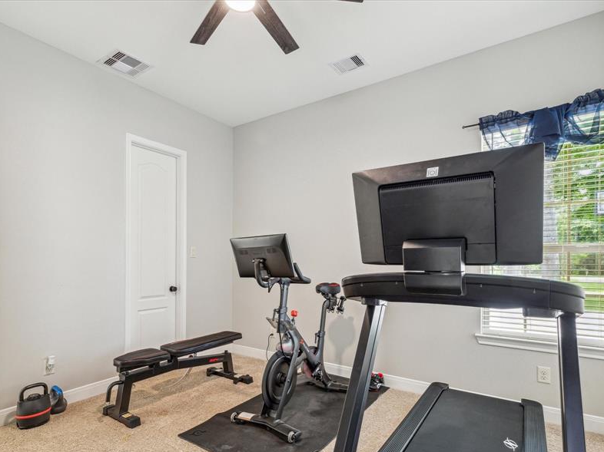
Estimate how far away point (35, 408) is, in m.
2.55
